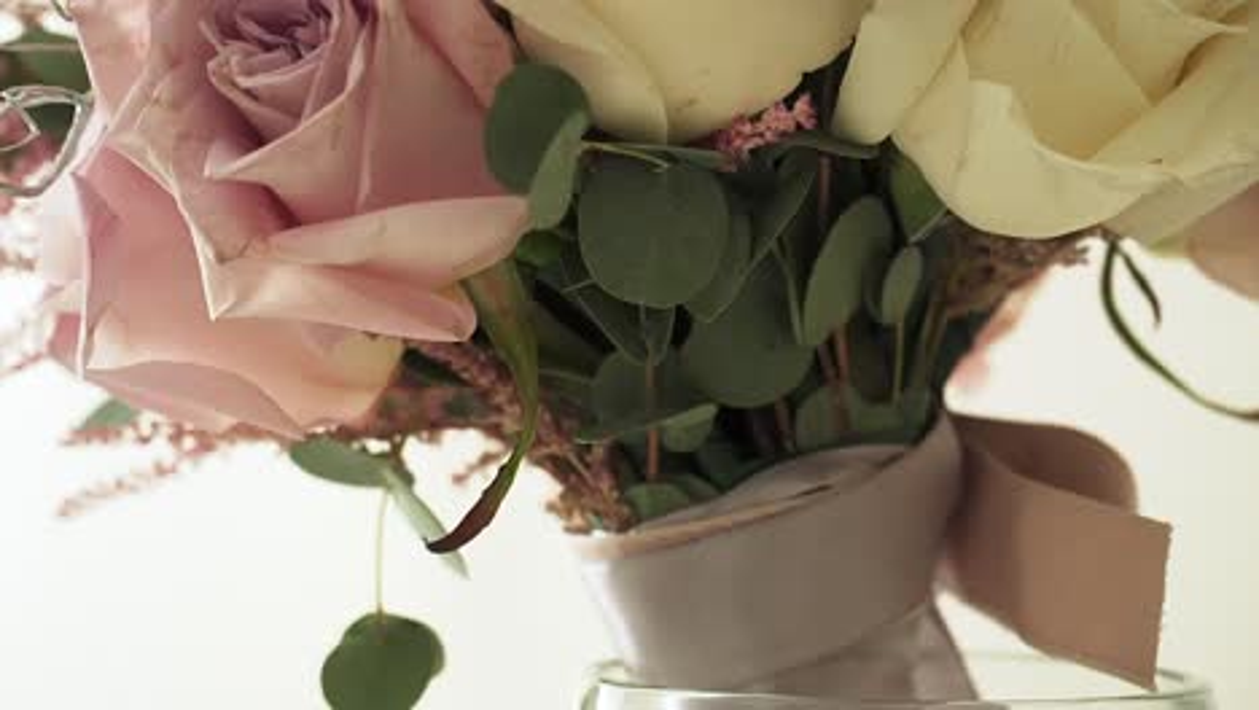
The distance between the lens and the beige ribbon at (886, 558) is 64 cm.
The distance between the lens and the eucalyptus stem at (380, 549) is 64 cm.
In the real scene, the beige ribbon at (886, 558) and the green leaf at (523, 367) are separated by 11 cm, point to point.
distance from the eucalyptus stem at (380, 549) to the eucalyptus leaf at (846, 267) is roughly 12 cm
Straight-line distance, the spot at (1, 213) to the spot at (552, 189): 14 cm.
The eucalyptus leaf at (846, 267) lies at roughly 61 cm from the camera.
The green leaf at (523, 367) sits 57 cm from the camera.
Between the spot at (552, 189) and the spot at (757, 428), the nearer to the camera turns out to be the spot at (552, 189).
